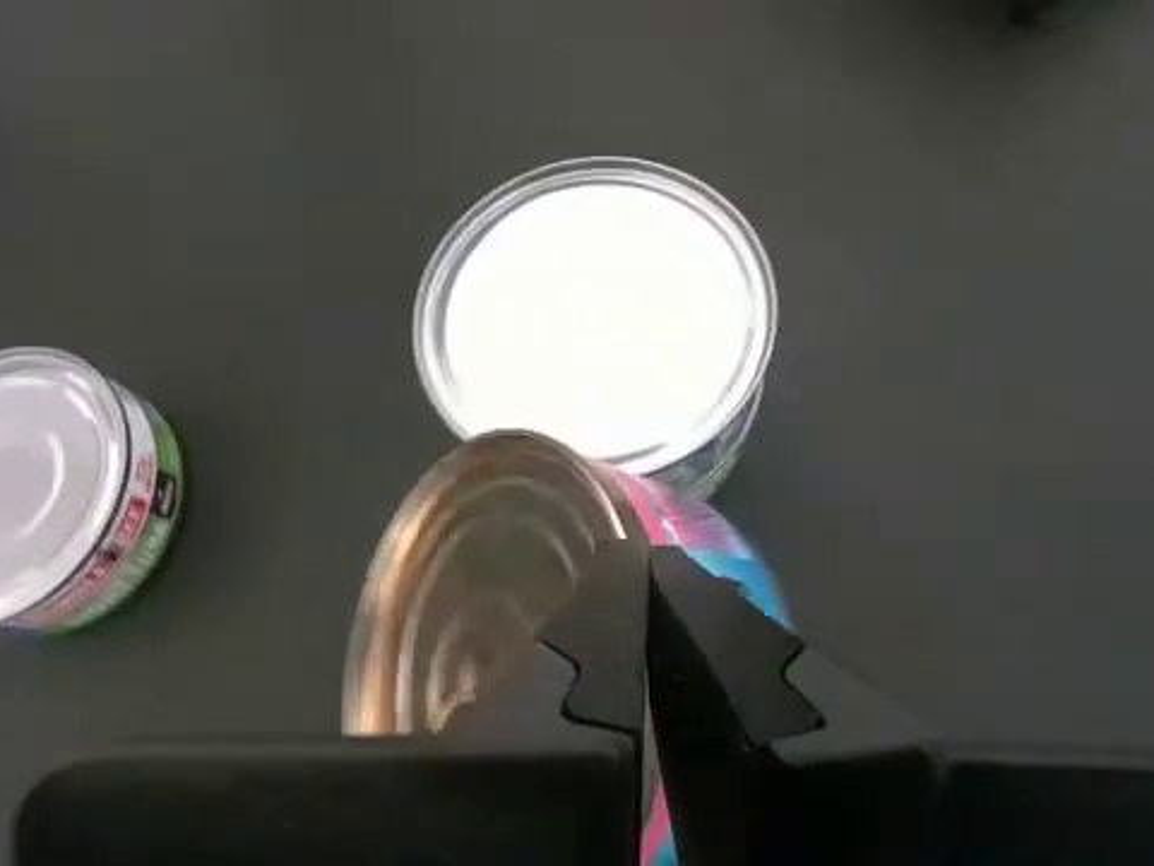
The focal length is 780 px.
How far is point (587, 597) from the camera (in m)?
0.08
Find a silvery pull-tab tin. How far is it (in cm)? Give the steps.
Pixel: (597, 297)
Edges: (428, 267), (768, 353)
Span in pixels = √((768 - 428)² + (353 - 267)²) = 351 px
True span ≈ 8.8 cm
Depth = focal length × true span / span in pixels = 780 × 8.8 / 351 = 19.6 cm
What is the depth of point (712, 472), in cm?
20.6
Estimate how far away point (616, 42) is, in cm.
29.5
